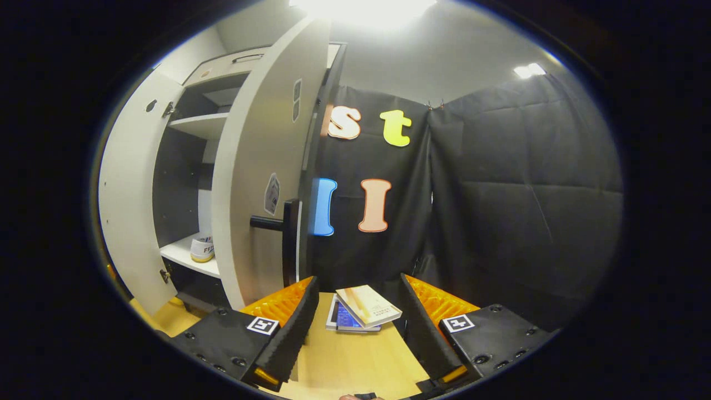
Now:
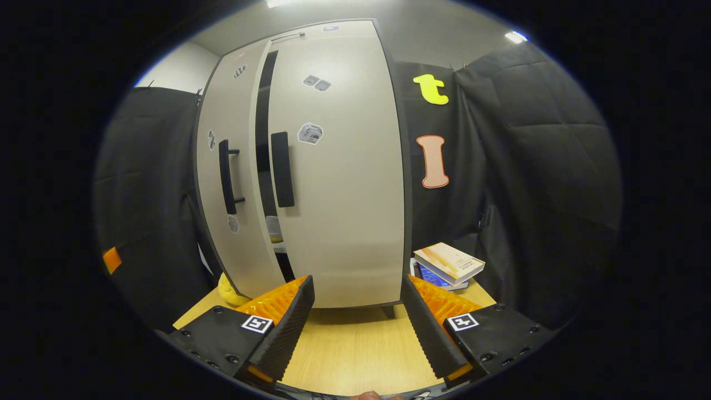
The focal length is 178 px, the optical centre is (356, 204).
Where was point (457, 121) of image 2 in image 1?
[413, 167]
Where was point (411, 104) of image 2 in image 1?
[369, 142]
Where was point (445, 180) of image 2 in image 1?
[384, 226]
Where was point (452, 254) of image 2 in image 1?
[372, 299]
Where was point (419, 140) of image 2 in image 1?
[363, 183]
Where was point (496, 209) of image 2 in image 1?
[433, 258]
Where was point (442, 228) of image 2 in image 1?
[373, 271]
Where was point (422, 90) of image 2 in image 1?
[385, 128]
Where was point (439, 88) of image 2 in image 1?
[404, 127]
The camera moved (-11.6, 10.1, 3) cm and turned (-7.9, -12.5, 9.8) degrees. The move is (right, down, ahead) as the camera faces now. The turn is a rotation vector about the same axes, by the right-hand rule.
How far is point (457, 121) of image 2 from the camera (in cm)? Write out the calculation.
In image 1: (413, 167)
Lens distortion: too large to triangulate
Estimated depth ≈ 79.6 cm
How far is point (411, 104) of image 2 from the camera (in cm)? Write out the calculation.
In image 1: (369, 142)
Lens distortion: too large to triangulate
Estimated depth ≈ 77.1 cm
